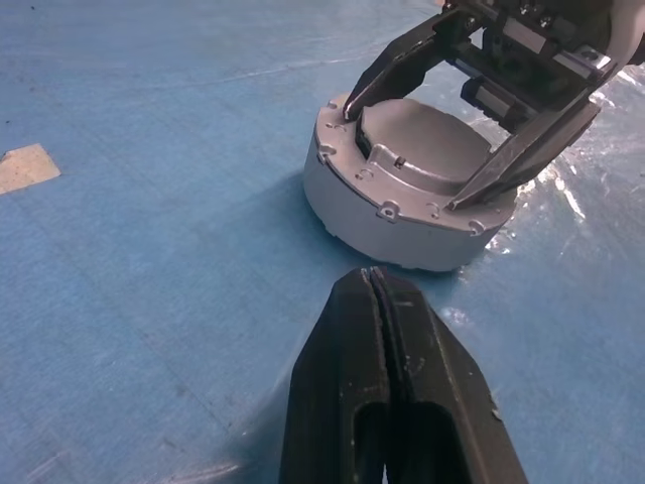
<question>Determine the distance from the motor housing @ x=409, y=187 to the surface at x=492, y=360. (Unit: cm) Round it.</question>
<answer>7 cm</answer>
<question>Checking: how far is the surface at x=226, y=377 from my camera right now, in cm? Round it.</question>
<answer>12 cm</answer>
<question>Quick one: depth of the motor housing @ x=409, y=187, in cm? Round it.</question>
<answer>15 cm</answer>
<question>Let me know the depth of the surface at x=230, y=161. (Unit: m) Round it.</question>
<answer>0.19 m</answer>
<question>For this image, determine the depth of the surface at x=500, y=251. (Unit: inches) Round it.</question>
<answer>8 in</answer>
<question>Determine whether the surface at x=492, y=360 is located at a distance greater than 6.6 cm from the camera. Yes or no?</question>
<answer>yes</answer>
